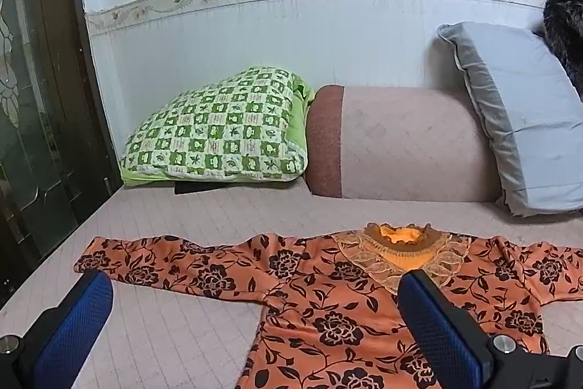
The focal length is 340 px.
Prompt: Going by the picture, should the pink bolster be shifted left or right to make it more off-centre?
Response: right

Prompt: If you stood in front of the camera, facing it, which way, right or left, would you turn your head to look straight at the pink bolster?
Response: left

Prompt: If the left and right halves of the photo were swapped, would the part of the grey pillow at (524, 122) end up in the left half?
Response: yes

